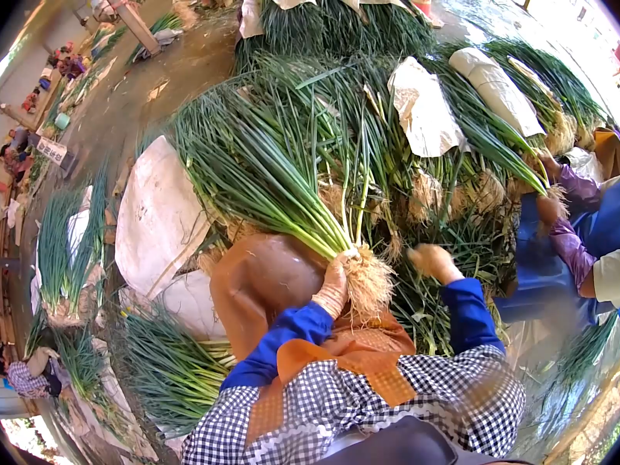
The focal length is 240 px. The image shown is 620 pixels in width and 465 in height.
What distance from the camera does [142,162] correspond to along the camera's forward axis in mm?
841

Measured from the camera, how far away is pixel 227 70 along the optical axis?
120.4 centimetres

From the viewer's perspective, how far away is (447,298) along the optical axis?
445 mm

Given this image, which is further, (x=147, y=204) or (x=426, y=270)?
(x=147, y=204)

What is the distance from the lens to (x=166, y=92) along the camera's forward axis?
132.0 centimetres

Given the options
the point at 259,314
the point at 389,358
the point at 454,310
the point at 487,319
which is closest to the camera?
the point at 389,358

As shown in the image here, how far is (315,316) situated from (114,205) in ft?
4.79

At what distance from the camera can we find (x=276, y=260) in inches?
20.49

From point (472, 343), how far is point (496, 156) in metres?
0.77

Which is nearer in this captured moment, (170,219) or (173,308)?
(170,219)

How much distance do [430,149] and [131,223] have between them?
1228 millimetres

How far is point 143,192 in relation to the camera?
81.3 cm

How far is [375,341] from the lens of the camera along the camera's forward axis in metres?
0.44

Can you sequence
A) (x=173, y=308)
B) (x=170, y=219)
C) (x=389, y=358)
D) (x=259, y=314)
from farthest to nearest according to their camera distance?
1. (x=173, y=308)
2. (x=170, y=219)
3. (x=259, y=314)
4. (x=389, y=358)

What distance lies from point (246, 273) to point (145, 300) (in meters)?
0.79

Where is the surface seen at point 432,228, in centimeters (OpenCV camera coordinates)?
(40.6, -1.4, 71.7)

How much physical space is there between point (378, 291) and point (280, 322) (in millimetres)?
214

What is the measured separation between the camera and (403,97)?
696 millimetres

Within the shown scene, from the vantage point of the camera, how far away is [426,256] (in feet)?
1.75

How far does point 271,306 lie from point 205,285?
430 mm

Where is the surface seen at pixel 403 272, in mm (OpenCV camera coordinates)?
(313, 132, 750)

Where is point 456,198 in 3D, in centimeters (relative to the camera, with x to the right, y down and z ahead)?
(52.7, -12.4, 73.2)

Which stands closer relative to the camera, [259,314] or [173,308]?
[259,314]
